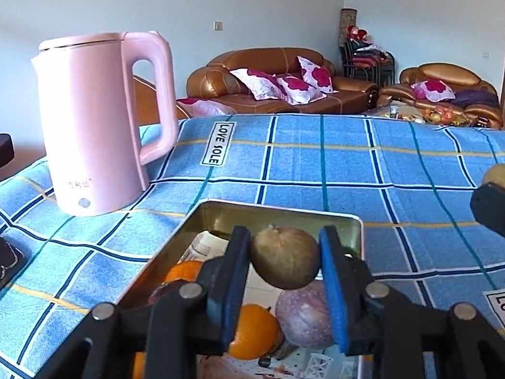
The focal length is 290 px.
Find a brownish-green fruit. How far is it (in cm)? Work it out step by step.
Position in the image: (285, 256)
Endpoints: (285, 226), (285, 289)
Size in the image = 289 - 226 = 63 px
Physical size ≈ 2.5 cm
Depth = focal length × physical size / size in the image = 290 × 2.5 / 63 = 11.5 cm
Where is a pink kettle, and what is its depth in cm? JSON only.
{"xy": [96, 156], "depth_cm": 29.2}
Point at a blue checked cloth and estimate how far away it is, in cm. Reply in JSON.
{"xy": [408, 177], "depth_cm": 38.2}
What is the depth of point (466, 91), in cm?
296.4
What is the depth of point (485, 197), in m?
0.100
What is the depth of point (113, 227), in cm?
28.0
